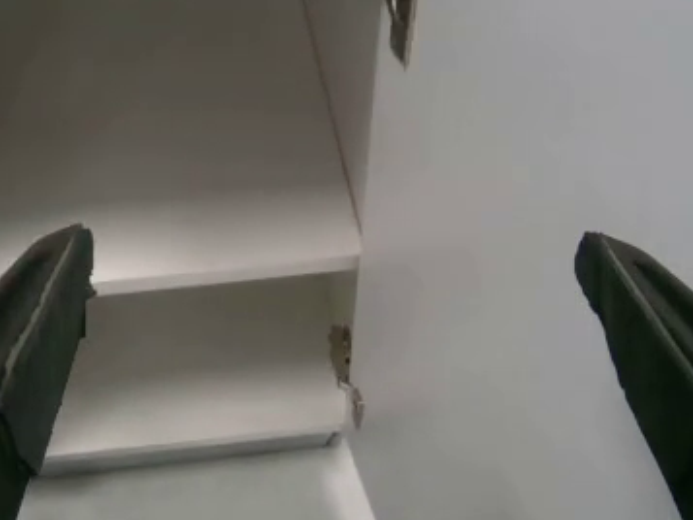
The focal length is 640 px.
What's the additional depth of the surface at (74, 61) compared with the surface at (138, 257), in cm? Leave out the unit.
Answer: 13.5
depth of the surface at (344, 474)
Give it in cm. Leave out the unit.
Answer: 75.0
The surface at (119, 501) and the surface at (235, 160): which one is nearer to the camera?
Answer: surface at (235, 160)
